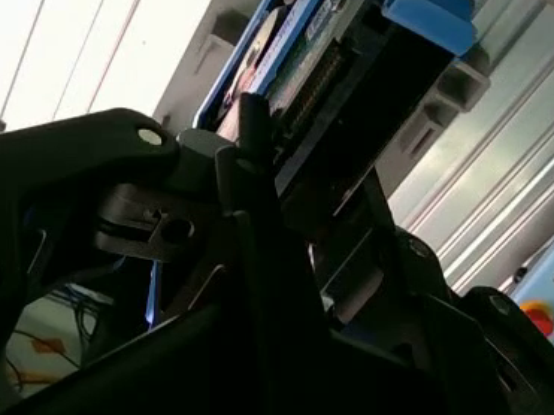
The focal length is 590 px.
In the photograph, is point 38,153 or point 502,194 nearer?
point 38,153

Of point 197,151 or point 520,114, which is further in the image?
point 520,114

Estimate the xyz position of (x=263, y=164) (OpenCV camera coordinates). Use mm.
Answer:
(-3, -8, 118)

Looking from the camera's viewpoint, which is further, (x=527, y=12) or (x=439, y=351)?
(x=527, y=12)

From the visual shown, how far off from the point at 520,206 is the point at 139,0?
36.4 cm

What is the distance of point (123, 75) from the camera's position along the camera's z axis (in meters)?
0.47

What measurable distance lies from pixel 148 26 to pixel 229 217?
38.1cm

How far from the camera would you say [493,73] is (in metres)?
0.46

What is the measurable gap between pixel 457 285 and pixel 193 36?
338mm

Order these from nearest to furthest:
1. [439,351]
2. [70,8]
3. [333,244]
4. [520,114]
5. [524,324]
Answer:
1. [439,351]
2. [524,324]
3. [333,244]
4. [70,8]
5. [520,114]

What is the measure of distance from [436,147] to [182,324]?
443 millimetres

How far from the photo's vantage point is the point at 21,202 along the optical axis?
0.08 metres

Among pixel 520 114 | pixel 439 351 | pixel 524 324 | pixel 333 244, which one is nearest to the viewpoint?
pixel 439 351

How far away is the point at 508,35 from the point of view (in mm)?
445

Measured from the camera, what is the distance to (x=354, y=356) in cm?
8.5

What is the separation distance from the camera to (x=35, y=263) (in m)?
0.09

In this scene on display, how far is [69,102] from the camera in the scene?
47.7 centimetres

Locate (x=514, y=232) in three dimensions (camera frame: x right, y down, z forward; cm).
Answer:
(21.4, 2.2, 54.1)

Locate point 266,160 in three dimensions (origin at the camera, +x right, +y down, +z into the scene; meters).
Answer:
(-0.002, -0.010, 0.119)

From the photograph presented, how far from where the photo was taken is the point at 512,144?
1.618 feet

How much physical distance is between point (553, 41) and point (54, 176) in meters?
0.45

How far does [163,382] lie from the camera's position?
72 mm

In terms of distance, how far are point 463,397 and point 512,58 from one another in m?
0.42
